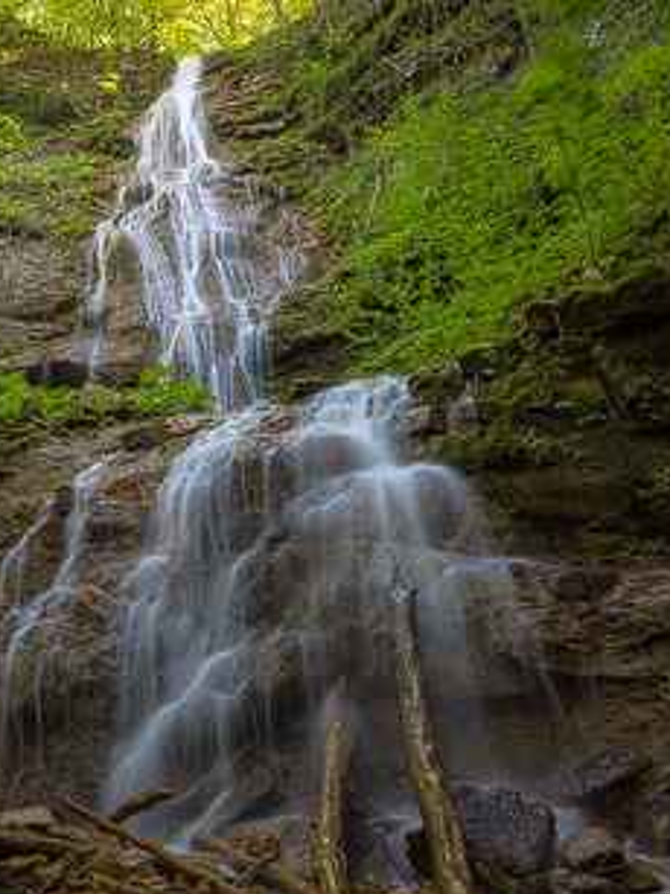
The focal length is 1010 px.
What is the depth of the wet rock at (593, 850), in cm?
475.8
